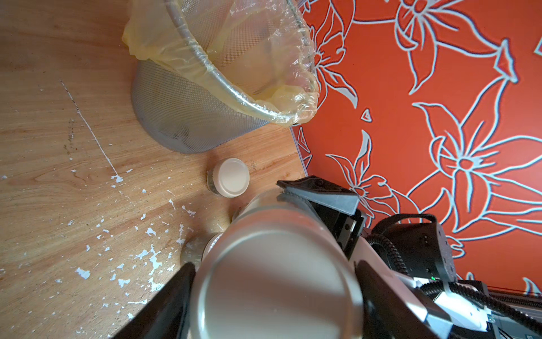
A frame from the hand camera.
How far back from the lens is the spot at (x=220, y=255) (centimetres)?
Around 8.8 centimetres.
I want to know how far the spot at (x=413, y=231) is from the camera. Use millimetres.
Roughly 253 millimetres from the viewpoint.
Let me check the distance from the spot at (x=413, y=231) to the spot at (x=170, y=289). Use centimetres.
About 29.0 centimetres.
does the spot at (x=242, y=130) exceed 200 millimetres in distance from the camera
Yes
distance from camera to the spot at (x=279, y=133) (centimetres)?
It's 69.4 centimetres away.
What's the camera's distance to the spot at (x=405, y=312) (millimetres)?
Looks like 64 millimetres.
